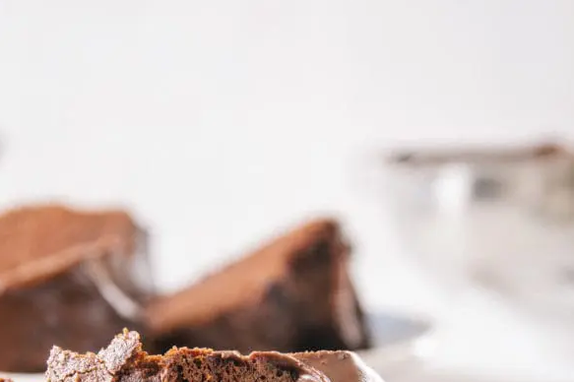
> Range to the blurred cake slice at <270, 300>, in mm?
about 619 mm
